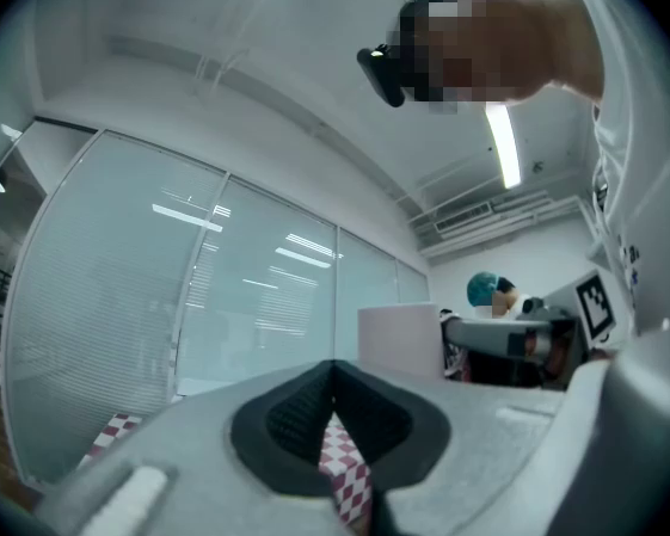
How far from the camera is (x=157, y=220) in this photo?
2.685 ft

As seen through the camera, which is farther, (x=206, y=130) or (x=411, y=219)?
(x=411, y=219)

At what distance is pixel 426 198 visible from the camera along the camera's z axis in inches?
111.13

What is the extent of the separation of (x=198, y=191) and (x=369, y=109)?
1979 millimetres

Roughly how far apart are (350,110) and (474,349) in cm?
245.5

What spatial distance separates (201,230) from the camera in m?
1.01

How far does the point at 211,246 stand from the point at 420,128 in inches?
101.24

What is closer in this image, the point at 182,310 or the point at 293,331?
the point at 182,310

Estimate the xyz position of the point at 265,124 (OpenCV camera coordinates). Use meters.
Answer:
(-0.755, -1.640, 1.649)

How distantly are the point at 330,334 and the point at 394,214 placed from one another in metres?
2.42

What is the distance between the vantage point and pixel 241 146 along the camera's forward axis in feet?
4.56

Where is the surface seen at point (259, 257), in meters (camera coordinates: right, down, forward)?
(-0.558, -0.083, 1.267)

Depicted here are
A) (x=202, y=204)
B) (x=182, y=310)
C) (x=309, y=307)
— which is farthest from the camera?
(x=309, y=307)

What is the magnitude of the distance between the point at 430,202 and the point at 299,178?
232.8cm

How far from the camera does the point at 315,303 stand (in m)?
1.49

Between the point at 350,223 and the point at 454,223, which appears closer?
the point at 350,223

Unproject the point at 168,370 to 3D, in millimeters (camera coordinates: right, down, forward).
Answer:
(-907, 568, 674)

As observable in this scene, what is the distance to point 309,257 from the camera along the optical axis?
1.59 metres

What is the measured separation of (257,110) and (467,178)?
9.960 feet

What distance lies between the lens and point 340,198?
6.996 ft

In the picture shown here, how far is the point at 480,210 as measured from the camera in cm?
240.7

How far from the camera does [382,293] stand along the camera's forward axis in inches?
86.02

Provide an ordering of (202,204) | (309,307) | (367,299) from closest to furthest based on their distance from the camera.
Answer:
(202,204)
(309,307)
(367,299)
